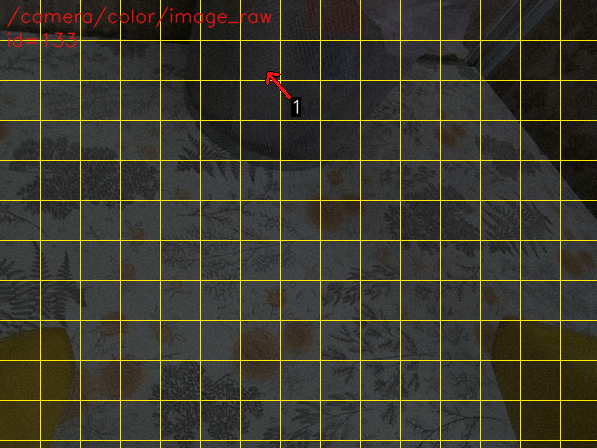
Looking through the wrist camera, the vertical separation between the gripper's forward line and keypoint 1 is 5 mm up.
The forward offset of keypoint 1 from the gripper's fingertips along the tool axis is 307 mm.
